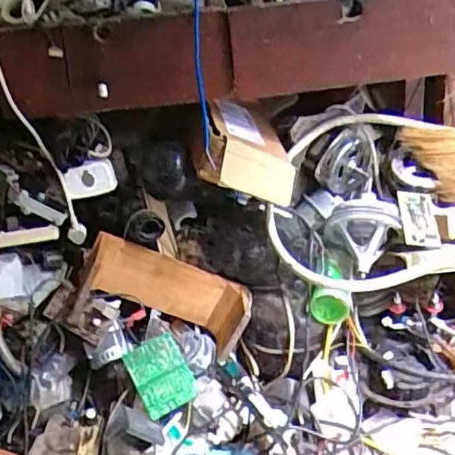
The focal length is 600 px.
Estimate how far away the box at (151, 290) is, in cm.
108.8
